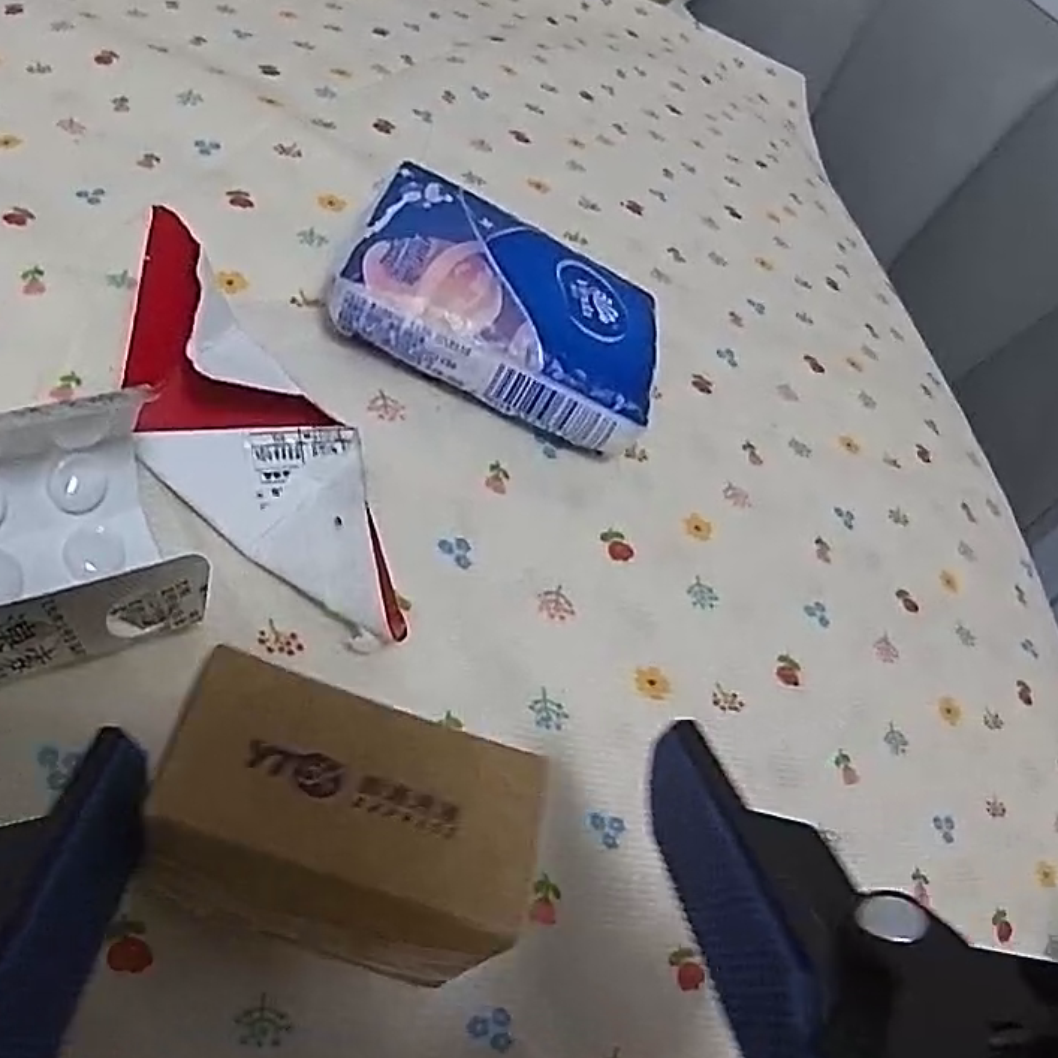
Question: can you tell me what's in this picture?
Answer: a gripper is reaching around a small brown cardboard box on a patterned tablecloth, with a blue plastic-wrapped pack, a folded red and white piece of packaging and a pack with clear round bumps nearby.

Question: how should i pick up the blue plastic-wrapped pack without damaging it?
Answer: grip its sides gently

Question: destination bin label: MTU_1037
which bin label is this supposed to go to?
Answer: it should go to the bin labelled MTU_1037.

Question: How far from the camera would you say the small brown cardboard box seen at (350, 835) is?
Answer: around 101 mm

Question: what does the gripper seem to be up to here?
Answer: it looks like it's about to grab a small cardboard box from the table.

